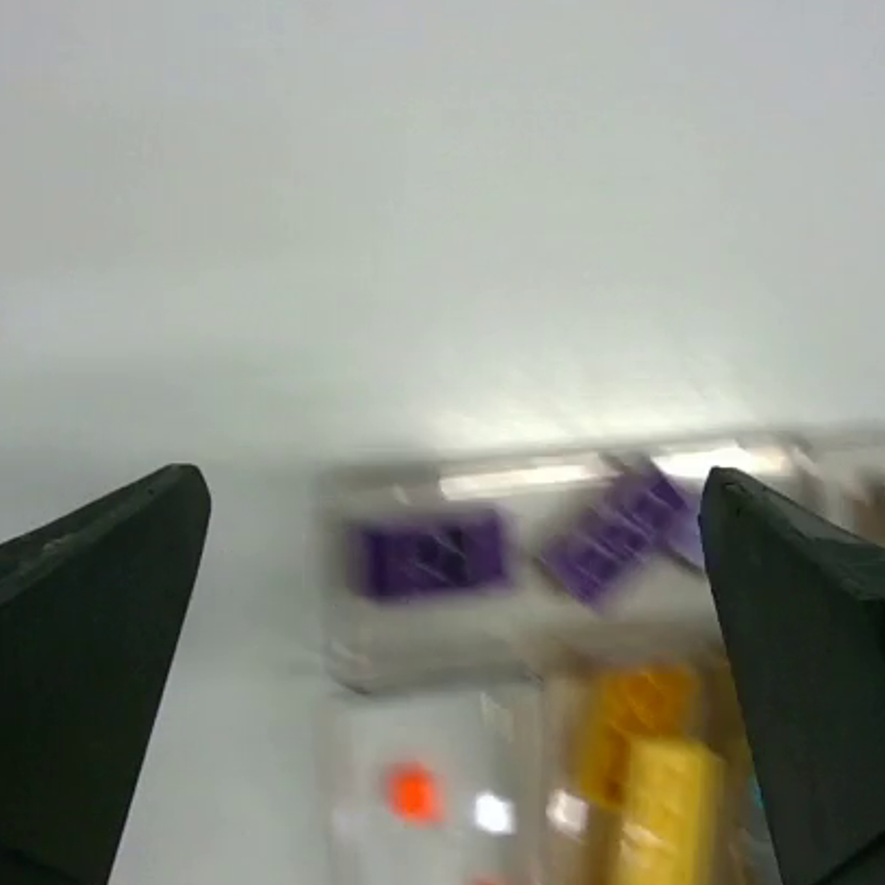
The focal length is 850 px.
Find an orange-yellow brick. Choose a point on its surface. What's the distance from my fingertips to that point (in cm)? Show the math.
Where the fingertips would meet: pixel (448, 483), depth ≈ 14.9 cm
Orange-yellow brick: pixel (677, 775), depth ≈ 34.2 cm
Ahead = object depth - fingertip depth = 34.2 - 14.9 = 19.3 cm
Right of the fingertips ≈ 8.5 cm
Down from the fingertips ≈ 13.9 cm
Straight-line distance = √(ahead² + right² + down²) = √(19.3² + 8.5² + 13.9²) = 25.3 cm
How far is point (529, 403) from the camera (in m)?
0.376
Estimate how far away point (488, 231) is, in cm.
37.8
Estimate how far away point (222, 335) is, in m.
0.359
